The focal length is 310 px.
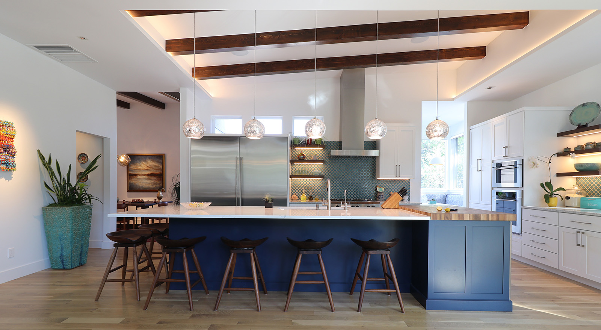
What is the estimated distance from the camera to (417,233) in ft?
11.2

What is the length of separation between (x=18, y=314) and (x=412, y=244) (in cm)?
400

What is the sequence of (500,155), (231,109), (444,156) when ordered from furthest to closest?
1. (444,156)
2. (231,109)
3. (500,155)

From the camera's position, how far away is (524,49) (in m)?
4.32

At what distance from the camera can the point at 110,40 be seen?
3646 mm

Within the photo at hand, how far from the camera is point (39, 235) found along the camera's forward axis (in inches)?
168

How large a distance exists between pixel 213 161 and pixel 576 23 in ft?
17.6

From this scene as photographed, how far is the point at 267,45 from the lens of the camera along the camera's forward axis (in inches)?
172

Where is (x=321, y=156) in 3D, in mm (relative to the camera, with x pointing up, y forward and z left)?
(184, 6449, -435)

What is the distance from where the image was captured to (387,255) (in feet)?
10.2

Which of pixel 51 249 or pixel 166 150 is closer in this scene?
pixel 51 249

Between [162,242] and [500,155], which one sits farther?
[500,155]

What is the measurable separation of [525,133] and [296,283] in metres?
4.28

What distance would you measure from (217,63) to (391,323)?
4720mm

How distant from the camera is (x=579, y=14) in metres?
3.39

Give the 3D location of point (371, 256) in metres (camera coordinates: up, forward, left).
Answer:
(-1.05, 3.54, -0.82)

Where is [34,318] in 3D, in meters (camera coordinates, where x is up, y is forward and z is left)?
(-1.39, 2.79, 2.40)

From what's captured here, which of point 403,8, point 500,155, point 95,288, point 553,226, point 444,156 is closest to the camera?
point 403,8

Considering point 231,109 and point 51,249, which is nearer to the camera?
point 51,249

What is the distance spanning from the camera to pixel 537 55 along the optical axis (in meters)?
4.07

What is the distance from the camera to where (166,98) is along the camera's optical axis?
850 centimetres

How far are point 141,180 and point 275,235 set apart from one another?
23.3 ft

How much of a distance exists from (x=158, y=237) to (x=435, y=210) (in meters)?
3.04
